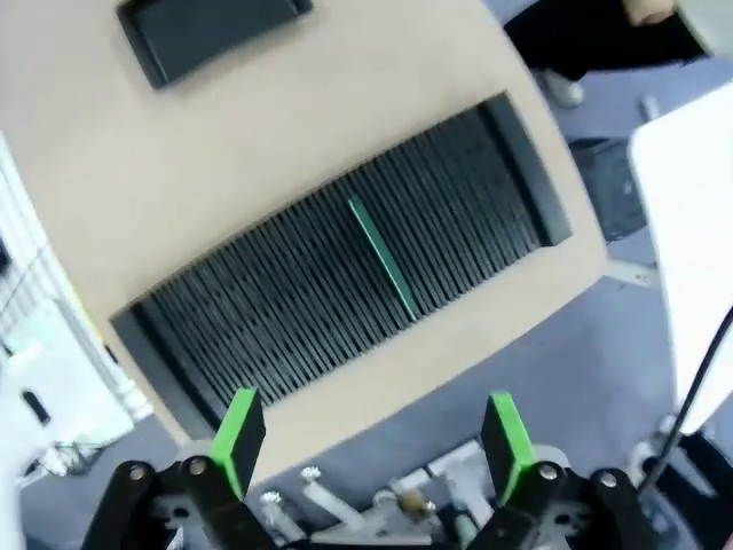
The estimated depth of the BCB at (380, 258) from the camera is 41.6 centimetres.
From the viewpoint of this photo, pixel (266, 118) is 40.0 centimetres away.
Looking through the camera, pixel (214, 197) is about 40.7 centimetres away.
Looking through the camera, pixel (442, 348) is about 47.1 centimetres away.
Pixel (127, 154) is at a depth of 38.2 centimetres.
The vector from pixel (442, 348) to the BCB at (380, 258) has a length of 13.8 centimetres.
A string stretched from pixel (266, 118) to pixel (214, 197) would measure 10.0 centimetres.
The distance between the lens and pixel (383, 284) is 42.7 centimetres.
